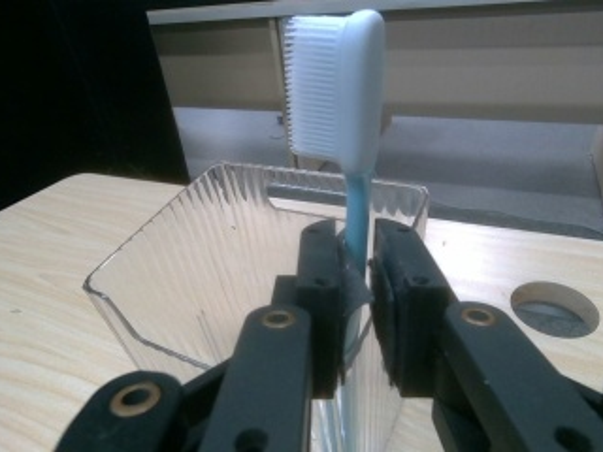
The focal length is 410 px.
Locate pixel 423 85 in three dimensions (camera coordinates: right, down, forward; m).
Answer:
(0.427, -0.492, 1.416)

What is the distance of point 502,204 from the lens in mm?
1536

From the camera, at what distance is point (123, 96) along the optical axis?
1.299 meters

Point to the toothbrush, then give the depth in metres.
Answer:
[340, 93], 0.083 metres

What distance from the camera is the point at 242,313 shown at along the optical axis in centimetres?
24.0

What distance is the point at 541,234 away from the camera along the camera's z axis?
0.314 meters

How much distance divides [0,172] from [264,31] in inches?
39.33

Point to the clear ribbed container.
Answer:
(200, 274)

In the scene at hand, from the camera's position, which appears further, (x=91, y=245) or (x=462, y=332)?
(x=91, y=245)

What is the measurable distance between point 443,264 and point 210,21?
1.658 meters

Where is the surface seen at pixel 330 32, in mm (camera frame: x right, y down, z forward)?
(6, -38, 80)

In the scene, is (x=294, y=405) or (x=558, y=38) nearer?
(x=294, y=405)

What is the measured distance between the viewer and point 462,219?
4.911 feet

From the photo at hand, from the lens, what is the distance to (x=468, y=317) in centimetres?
7.0

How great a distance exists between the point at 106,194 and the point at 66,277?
150 millimetres

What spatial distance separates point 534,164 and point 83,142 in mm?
1790

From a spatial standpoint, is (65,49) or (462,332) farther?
(65,49)

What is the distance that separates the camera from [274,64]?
1.624 meters

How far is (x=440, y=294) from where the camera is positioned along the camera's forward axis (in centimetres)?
7.4
